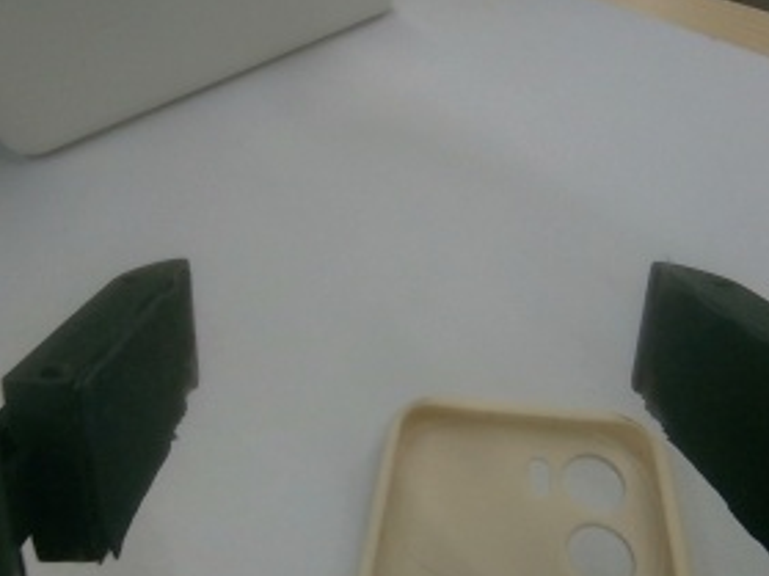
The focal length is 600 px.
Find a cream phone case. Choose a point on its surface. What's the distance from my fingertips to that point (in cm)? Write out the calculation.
Where the fingertips would meet: at (407, 288), depth ≈ 11.2 cm
Cream phone case: at (527, 500), depth ≈ 17.5 cm
Forward = object depth - fingertip depth = 17.5 - 11.2 = 6.3 cm
Right of the fingertips ≈ 4.0 cm
Down from the fingertips ≈ 6.6 cm
Straight-line distance = sqrt(forward^2 + right^2 + down^2) = sqrt(6.3^2 + 4.0^2 + 6.6^2) = 10.0 cm
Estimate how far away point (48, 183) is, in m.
0.309
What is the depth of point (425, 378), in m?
0.208
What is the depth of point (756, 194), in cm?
25.4
